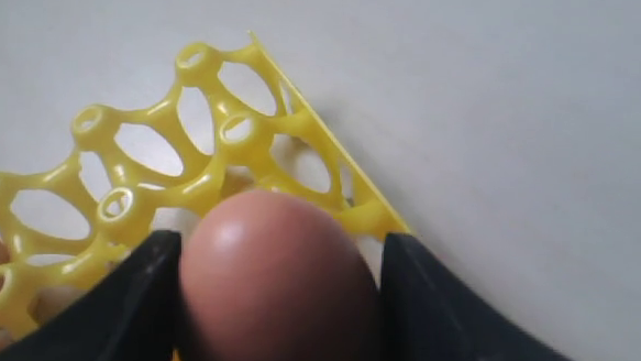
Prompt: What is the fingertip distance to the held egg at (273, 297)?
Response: Distance is 2.4cm.

